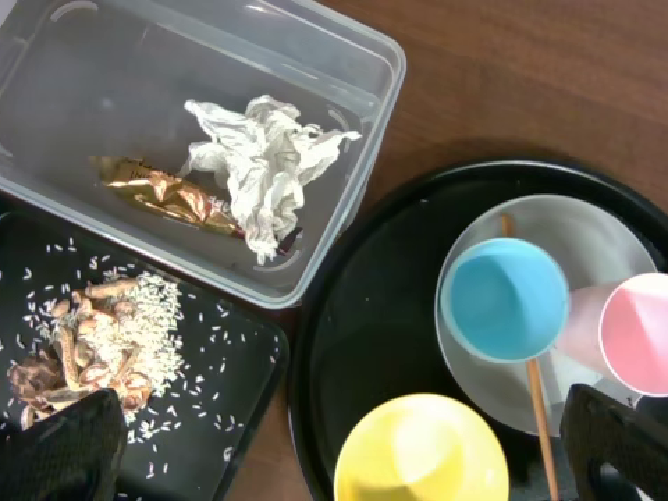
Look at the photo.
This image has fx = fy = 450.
What distance is there between the small gold-brown foil wrapper located at (162, 194) and the shallow black tray located at (366, 352)? Tell me briefly.
Looks like 19.9 cm.

Quick check: width of the small gold-brown foil wrapper? Tell me briefly.
The small gold-brown foil wrapper: about 3.1 cm.

What's the depth of the shallow black tray located at (366, 352) in this frame? Tell me briefly.
Around 36.1 cm.

